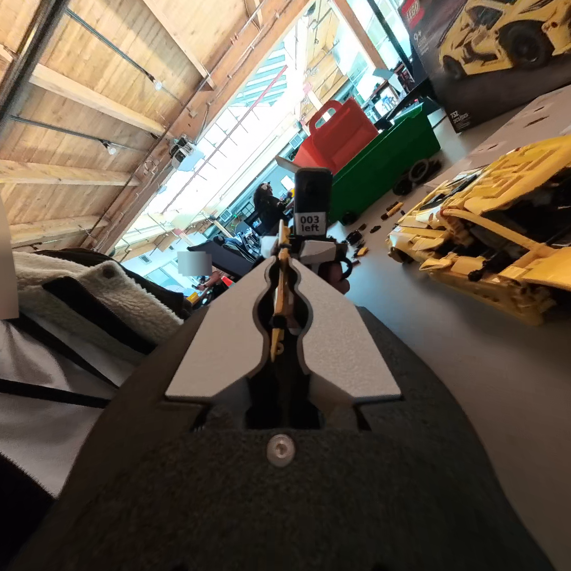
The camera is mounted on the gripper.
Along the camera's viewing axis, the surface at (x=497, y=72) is 38.8 cm out.
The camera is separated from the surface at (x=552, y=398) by 11.9 cm.
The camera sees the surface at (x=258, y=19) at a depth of 397.5 cm.
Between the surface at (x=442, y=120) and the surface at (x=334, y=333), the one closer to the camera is the surface at (x=334, y=333).
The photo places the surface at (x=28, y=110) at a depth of 269.5 cm.
